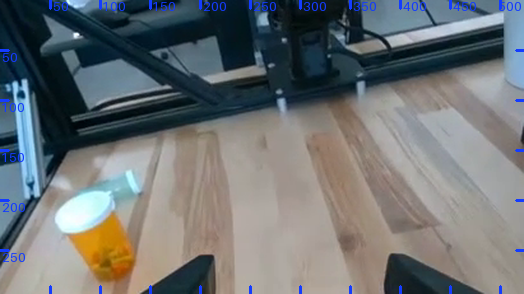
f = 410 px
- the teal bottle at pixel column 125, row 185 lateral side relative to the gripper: left
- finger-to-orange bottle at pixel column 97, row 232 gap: 25.9 centimetres
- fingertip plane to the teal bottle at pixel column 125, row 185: 32.7 centimetres
